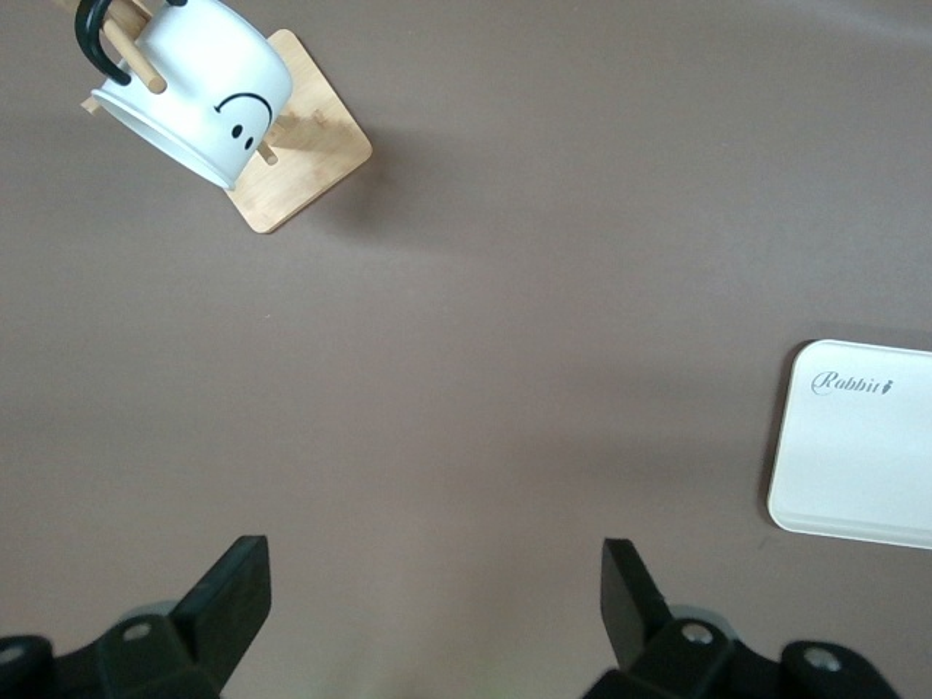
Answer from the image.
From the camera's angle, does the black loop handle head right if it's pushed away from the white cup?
no
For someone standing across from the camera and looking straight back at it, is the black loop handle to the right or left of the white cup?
right
